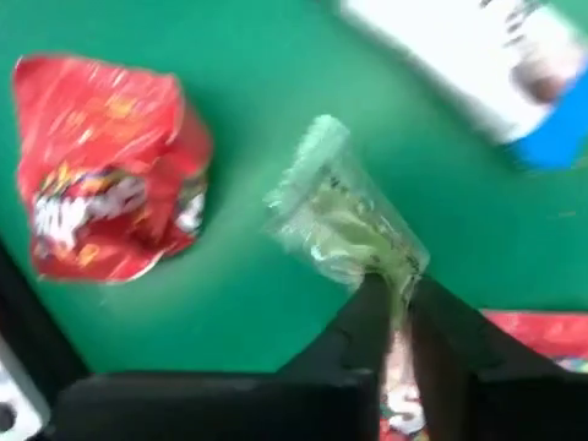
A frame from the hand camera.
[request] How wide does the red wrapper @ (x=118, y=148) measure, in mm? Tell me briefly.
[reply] In reality, the red wrapper @ (x=118, y=148) is 49 mm wide.
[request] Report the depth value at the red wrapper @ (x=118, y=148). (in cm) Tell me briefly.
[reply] The distance between the lens and the red wrapper @ (x=118, y=148) is 10.3 cm.
